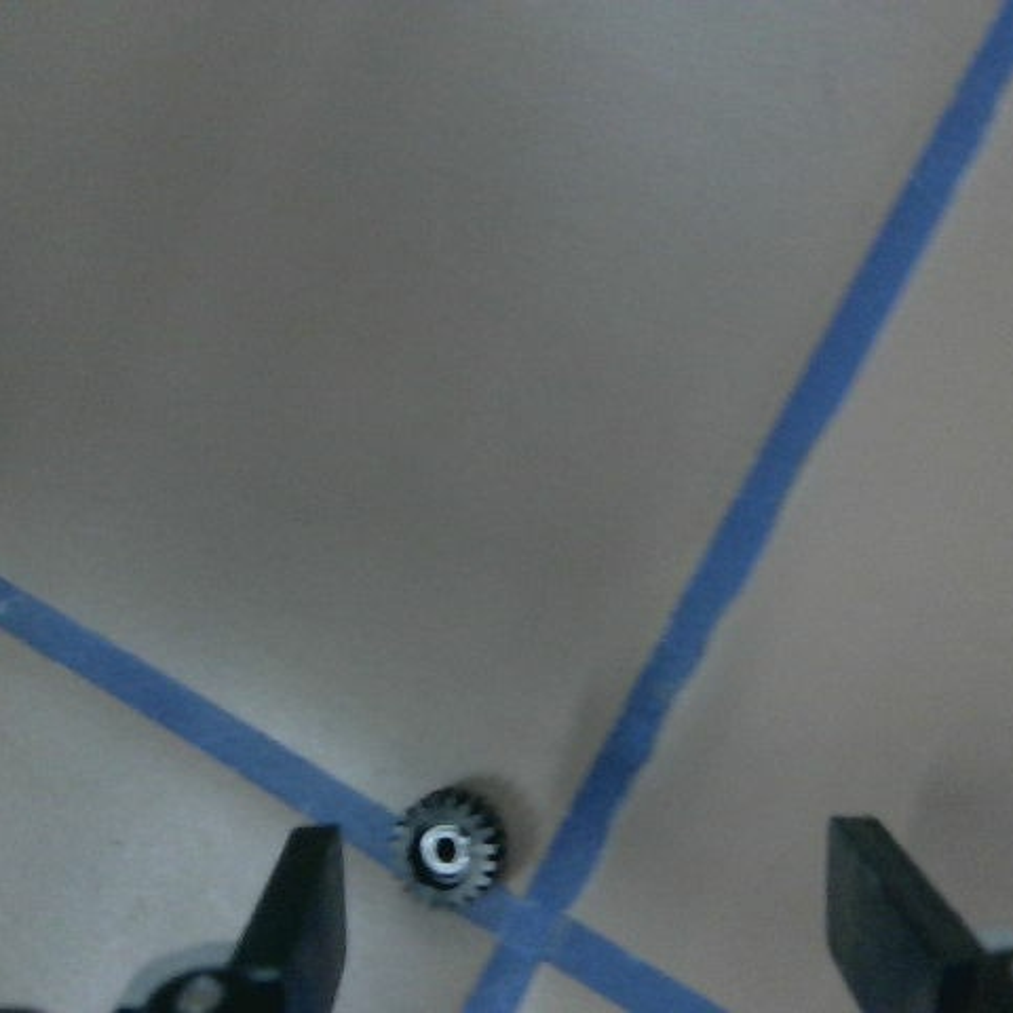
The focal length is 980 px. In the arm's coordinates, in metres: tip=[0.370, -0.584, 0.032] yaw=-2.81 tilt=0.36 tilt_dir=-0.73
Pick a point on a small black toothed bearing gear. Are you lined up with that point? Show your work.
Small black toothed bearing gear: at (450, 834)
Where the gripper would land: (601, 832)
Gap right in the picture ≈ -0.029 m
Gap up in the picture ≈ 0.001 m
Picture right, in the arm's axes = (cos(yaw), sin(yaw)) = (cos(-2.81), sin(-2.81)) = (-0.946, -0.326)
Picture up, in the arm's axes = (-sin(yaw), cos(yaw)) = (0.326, -0.946)
Move = gap right × picture right + gap up × picture up = -0.029 × (-0.946, -0.326) + 0.001 × (0.326, -0.946) = (0.028, 0.009) m
New position = tip + move = (0.370, -0.584) + (0.028, 0.009) = (0.398, -0.575) m
Length of the move = √(0.028² + 0.009²) = 0.029 m
Lined up (within 0.02 m)? 0.029 ≥ 0.02, so no
